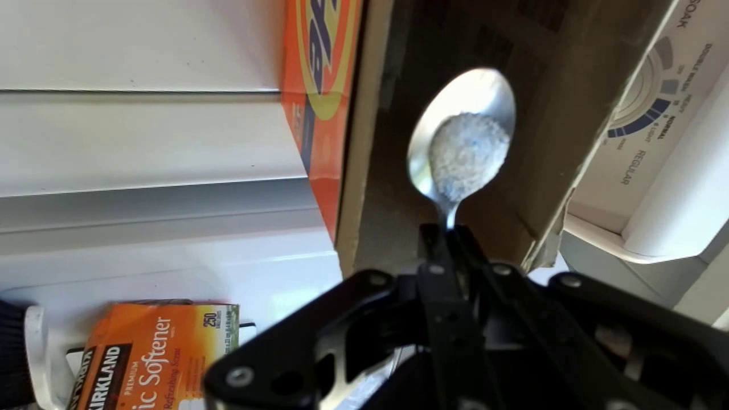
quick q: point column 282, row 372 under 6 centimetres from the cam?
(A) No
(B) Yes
(A) No

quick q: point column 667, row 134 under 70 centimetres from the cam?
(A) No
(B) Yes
(B) Yes

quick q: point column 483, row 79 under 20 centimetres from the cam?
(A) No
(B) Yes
(B) Yes

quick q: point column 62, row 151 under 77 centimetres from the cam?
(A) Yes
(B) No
(A) Yes

